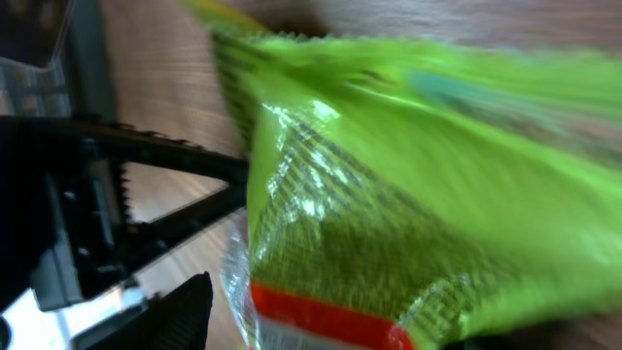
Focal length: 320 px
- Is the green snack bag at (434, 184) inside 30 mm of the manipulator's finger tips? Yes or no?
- no
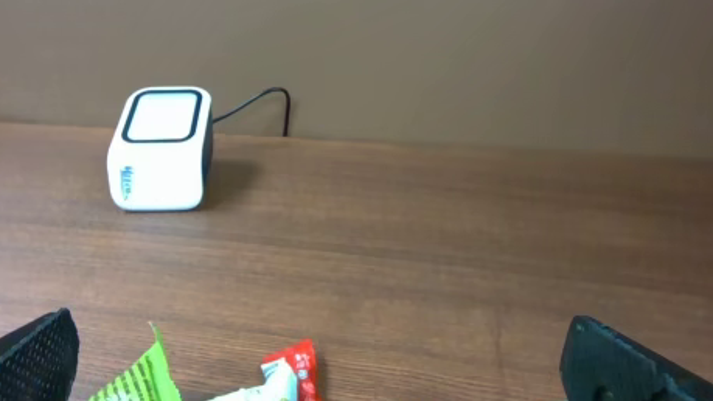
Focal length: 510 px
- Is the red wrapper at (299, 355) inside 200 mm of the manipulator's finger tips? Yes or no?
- no
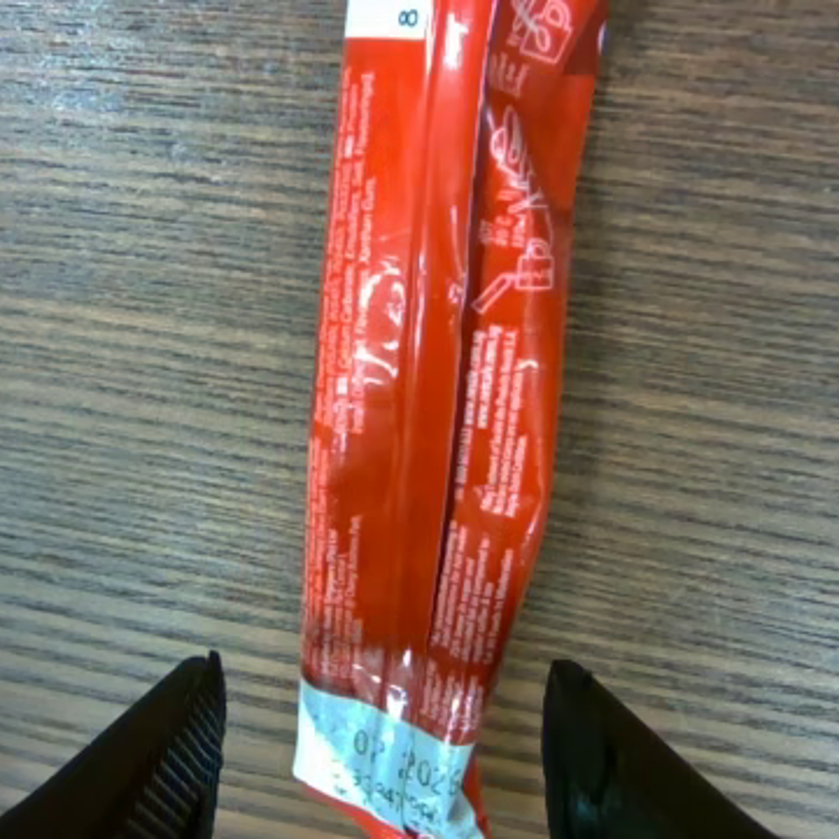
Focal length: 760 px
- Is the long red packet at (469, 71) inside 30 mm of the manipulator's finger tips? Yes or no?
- no
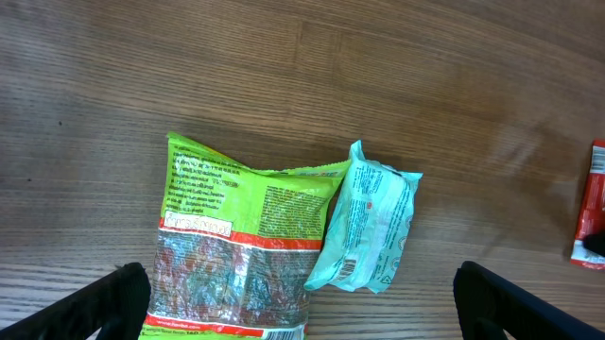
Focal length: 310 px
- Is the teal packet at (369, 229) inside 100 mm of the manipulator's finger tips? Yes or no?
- no
